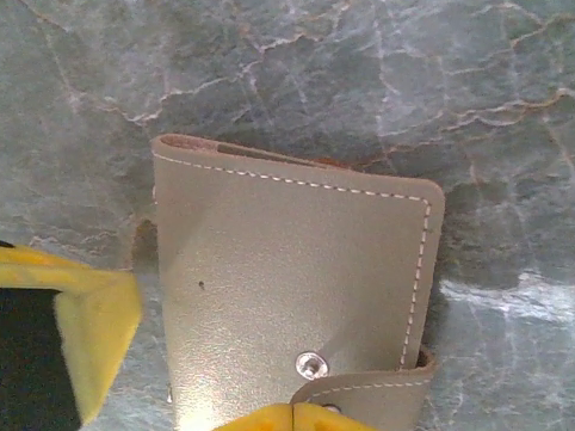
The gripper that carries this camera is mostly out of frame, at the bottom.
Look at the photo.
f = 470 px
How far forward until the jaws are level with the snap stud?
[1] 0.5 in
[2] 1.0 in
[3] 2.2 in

2

